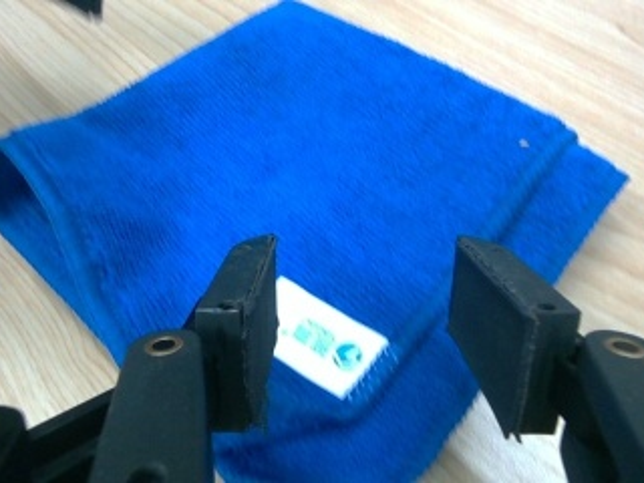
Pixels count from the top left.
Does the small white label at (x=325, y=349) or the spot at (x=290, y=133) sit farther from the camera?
the spot at (x=290, y=133)
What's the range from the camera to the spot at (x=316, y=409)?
11.0 cm
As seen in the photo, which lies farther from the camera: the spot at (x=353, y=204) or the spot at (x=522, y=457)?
the spot at (x=353, y=204)
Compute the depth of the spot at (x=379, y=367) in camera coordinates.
11.6 cm
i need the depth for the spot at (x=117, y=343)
10.4 cm
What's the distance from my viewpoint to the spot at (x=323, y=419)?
10.9 cm
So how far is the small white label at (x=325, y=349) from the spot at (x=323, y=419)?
1.8 cm
